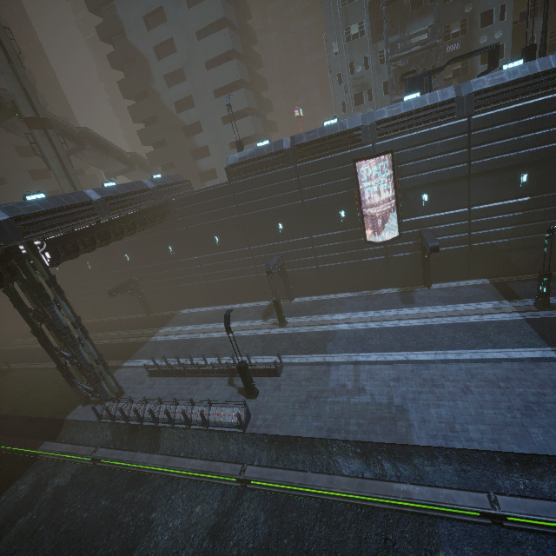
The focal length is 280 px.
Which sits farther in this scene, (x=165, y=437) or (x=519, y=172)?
(x=519, y=172)

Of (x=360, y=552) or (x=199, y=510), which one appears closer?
(x=360, y=552)

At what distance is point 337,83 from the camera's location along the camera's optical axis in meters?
33.4

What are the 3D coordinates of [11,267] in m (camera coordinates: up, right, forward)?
(0.58, -14.21, 14.84)

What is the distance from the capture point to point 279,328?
23297 mm

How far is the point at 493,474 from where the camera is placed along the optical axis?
1088cm

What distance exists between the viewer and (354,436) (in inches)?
512

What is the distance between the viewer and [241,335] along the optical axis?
2375cm

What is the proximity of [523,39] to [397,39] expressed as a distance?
11.7 meters

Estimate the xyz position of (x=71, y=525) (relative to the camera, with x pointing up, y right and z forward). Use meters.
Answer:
(-12.21, -10.19, 13.73)

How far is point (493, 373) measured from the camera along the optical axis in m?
14.2

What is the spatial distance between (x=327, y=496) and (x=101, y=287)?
33.6m

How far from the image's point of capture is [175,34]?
1296 inches

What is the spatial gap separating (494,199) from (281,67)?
5719cm

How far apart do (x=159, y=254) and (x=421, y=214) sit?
1002 inches

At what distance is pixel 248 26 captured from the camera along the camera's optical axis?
1500 inches

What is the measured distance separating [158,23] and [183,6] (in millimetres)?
4132

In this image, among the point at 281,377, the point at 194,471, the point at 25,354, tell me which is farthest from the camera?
the point at 25,354

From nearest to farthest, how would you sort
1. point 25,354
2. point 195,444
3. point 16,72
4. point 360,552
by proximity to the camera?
point 360,552, point 195,444, point 16,72, point 25,354

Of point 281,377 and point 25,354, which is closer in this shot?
point 281,377

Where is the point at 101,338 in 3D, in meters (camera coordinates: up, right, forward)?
(-6.68, -19.57, 30.77)

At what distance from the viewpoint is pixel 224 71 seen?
3325 centimetres

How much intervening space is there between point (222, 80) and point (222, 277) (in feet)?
80.1
